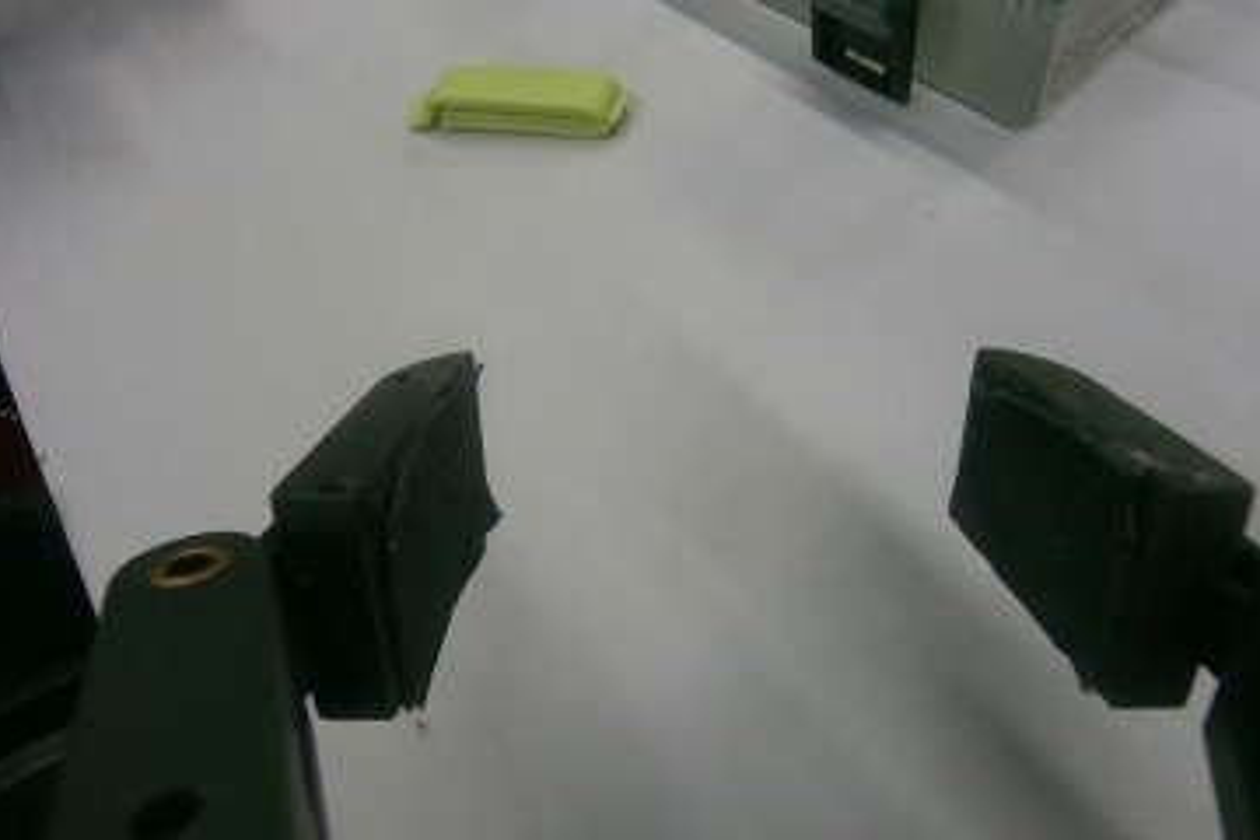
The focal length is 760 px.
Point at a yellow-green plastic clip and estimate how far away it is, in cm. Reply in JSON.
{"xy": [523, 99], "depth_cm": 19.2}
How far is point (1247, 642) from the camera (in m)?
0.066
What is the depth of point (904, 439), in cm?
13.7
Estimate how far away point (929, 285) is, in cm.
15.1
